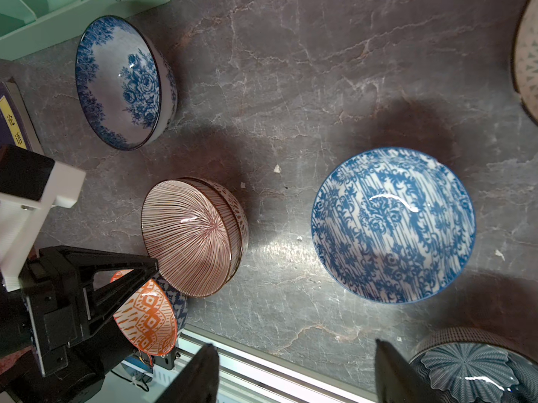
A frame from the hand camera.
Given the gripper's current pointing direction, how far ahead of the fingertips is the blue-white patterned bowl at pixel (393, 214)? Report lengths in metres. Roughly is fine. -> 0.15m.
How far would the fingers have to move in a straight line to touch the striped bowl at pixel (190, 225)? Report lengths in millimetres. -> 236mm.
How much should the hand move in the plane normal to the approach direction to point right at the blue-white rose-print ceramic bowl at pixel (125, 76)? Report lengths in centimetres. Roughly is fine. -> Left 20cm, then up 9cm.
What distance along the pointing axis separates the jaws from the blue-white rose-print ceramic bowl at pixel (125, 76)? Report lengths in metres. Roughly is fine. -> 0.27m.
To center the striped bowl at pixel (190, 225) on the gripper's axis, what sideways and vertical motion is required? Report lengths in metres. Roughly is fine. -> Left 0.12m, then down 0.06m.
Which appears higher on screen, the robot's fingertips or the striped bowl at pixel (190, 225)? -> The striped bowl at pixel (190, 225).
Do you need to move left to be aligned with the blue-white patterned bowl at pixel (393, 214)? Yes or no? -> No.
